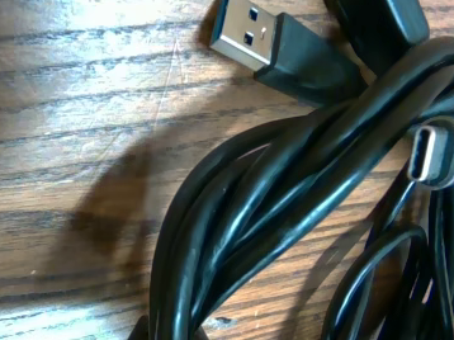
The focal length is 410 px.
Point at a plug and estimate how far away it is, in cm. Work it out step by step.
Location: (298, 65)
Edge pixels: (272, 86), (302, 25)
Size in the image = sqrt((302 - 272)^2 + (86 - 25)^2) = 68 px
Real size: about 1.5 cm
Distance from the camera = focal length * real size / size in the image = 410 * 1.5 / 68 = 9.0 cm
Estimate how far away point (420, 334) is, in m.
0.148
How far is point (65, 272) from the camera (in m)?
0.094
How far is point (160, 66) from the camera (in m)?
0.086
